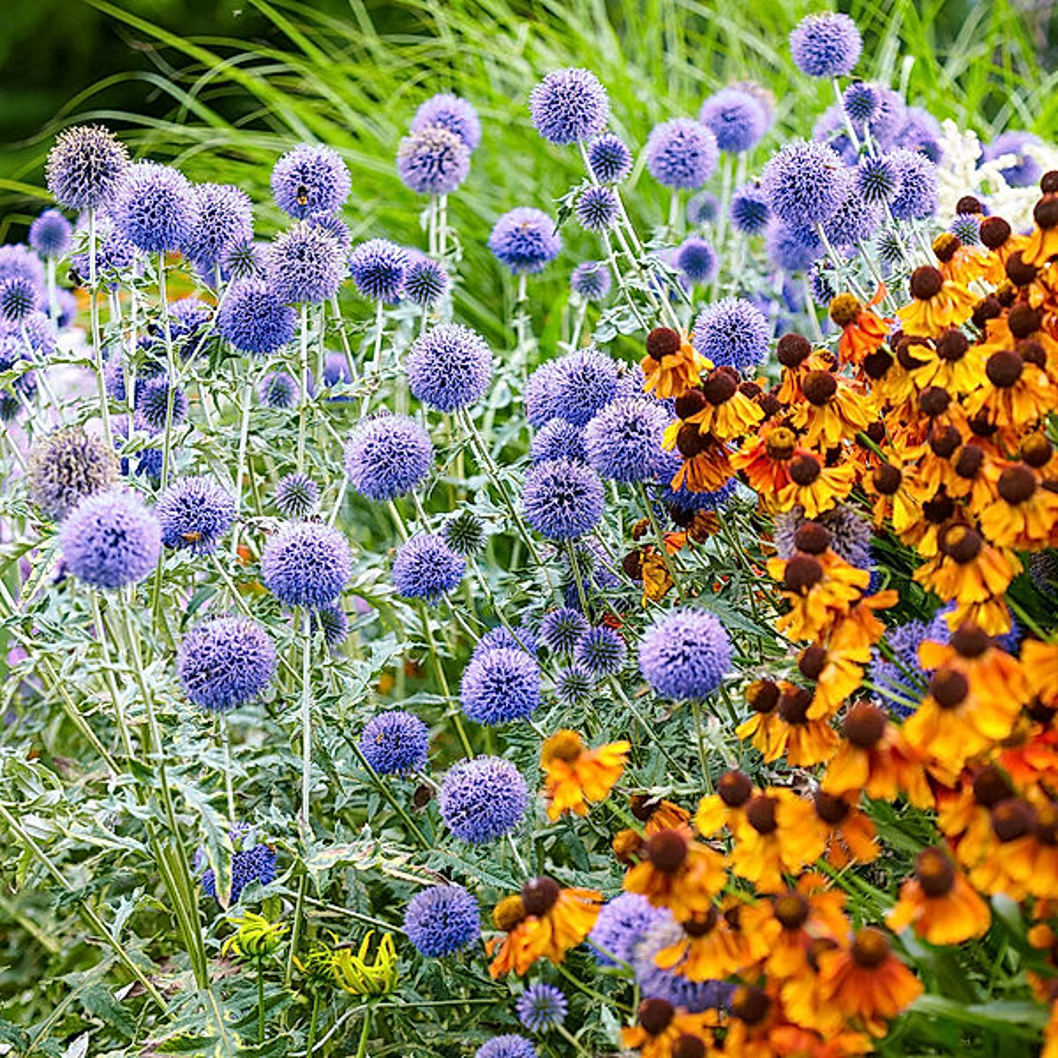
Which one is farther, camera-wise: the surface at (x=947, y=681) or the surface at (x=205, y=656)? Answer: surface at (x=205, y=656)
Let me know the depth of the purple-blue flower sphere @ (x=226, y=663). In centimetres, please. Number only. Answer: 89.2
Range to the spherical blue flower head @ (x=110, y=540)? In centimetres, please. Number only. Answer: 81.6
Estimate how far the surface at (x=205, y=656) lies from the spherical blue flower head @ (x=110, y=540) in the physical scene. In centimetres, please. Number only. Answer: 9.5
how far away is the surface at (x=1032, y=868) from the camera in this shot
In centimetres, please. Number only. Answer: 68.7
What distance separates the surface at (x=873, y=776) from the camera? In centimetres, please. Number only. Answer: 73.6
